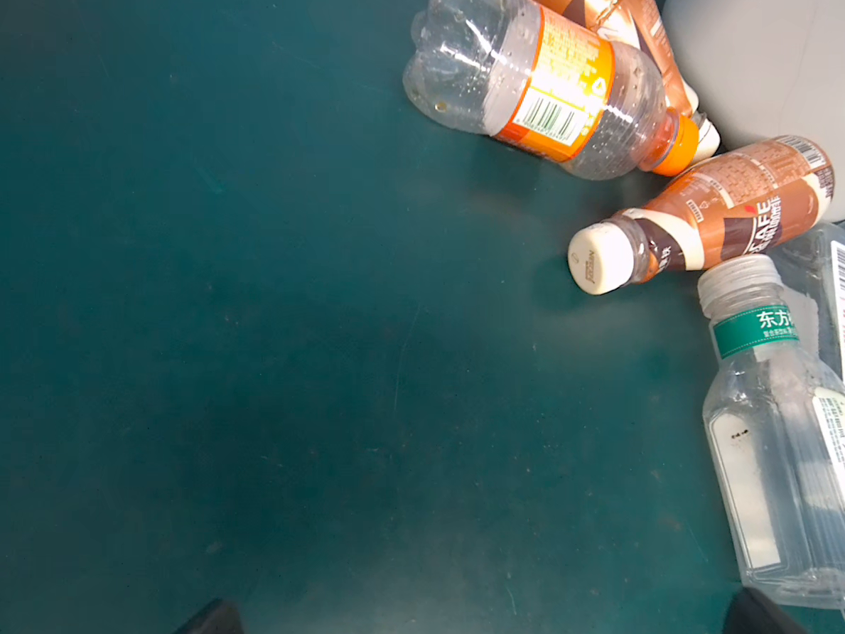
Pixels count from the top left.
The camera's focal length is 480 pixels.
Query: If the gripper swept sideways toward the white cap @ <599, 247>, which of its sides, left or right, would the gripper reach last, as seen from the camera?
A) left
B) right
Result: B
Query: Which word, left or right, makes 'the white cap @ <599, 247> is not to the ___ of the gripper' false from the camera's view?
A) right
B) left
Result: A
